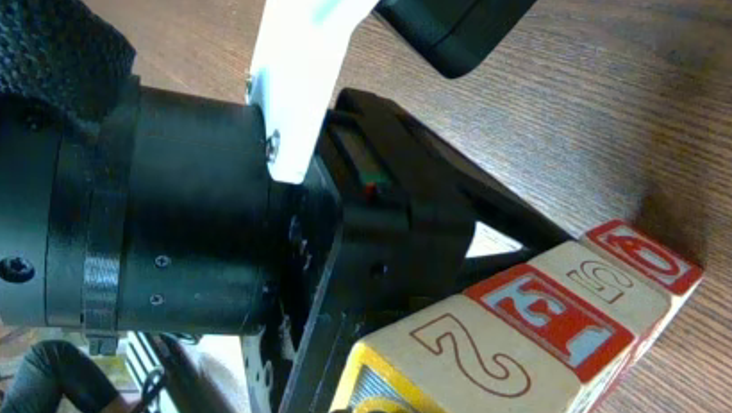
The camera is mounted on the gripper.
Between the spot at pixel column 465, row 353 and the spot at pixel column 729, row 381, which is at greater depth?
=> I think the spot at pixel column 729, row 381.
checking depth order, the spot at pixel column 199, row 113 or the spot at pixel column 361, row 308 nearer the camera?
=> Should be the spot at pixel column 361, row 308.
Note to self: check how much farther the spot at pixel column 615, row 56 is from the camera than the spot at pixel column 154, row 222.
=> About 7.3 cm.
